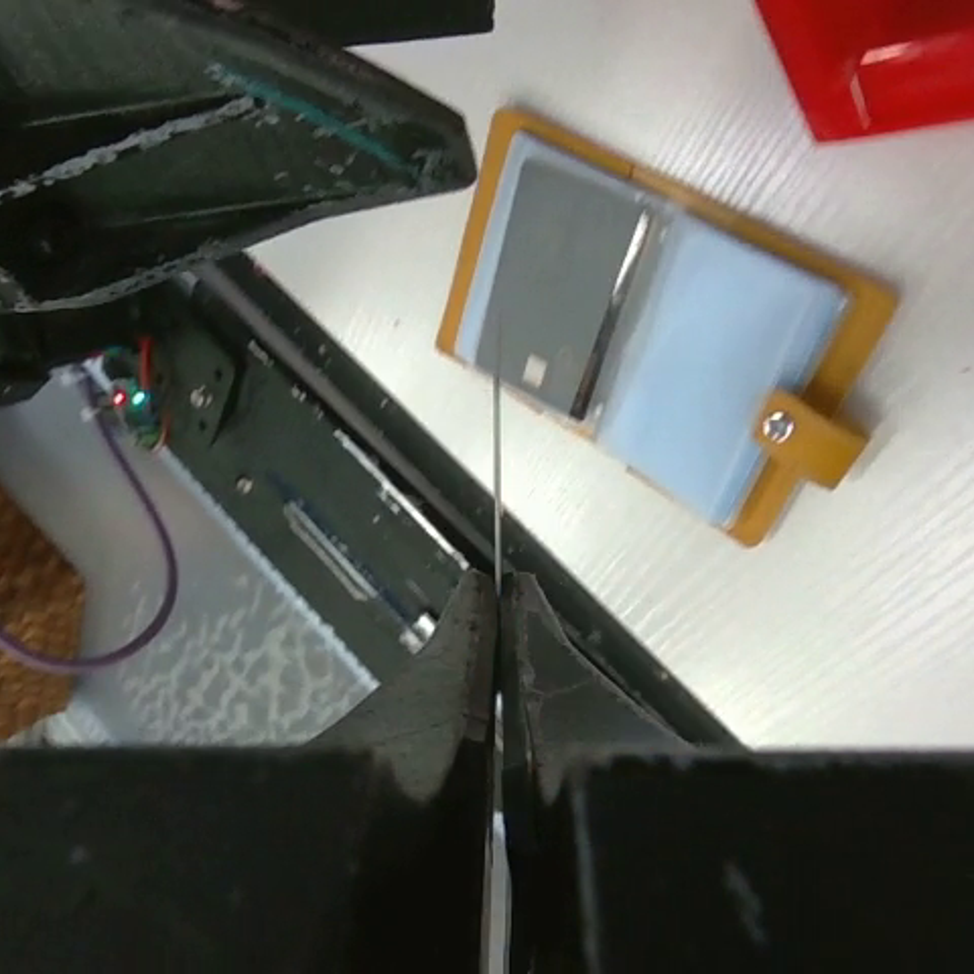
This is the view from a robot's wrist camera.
Prompt: Can u tell how long the grey credit card at pixel (573, 234) is
Answer in cm.
Response: About 8.3cm.

